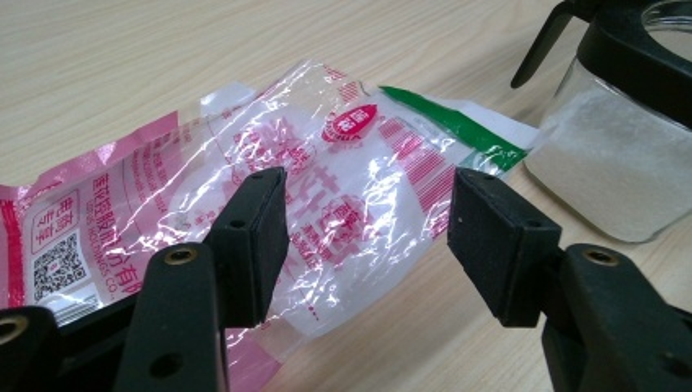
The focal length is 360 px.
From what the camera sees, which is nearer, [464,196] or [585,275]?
[585,275]

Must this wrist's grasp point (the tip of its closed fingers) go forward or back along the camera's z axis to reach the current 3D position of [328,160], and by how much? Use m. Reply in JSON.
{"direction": "forward", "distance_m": 0.049}

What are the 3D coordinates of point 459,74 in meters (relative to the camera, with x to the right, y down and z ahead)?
(0.080, -0.086, 0.250)

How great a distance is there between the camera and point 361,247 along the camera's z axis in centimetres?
13.3

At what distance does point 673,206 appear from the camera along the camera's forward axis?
14.0cm

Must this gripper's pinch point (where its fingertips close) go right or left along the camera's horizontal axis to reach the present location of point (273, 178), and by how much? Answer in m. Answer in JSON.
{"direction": "left", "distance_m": 0.029}

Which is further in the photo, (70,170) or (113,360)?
(70,170)

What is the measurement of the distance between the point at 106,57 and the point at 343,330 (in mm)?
279

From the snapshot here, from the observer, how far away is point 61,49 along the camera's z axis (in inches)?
11.15

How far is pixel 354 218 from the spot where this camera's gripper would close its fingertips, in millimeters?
29

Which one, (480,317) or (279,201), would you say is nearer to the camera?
(279,201)

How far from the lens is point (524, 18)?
29.2cm

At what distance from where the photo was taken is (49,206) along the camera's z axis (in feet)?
0.53

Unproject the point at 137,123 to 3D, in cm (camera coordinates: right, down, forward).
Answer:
(-13.5, -4.7, 22.9)

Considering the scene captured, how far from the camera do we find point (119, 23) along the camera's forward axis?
0.31m

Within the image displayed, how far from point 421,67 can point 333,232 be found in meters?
0.17

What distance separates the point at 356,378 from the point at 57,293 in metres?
0.12

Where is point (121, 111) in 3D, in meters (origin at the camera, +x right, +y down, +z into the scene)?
(-0.150, -0.057, 0.236)

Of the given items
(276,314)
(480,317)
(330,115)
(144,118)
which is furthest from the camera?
(144,118)

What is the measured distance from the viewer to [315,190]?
153 millimetres

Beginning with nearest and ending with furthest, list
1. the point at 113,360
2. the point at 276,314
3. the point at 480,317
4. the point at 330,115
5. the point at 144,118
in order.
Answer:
1. the point at 113,360
2. the point at 276,314
3. the point at 480,317
4. the point at 330,115
5. the point at 144,118

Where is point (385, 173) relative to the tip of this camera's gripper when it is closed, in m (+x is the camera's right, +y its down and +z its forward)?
(0.007, -0.011, 0.036)

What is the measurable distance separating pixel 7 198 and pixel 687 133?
0.30 meters

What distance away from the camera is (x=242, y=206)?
0.267ft

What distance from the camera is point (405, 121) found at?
160 mm

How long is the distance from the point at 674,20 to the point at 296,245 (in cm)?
18.5

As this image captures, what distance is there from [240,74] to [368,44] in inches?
3.92
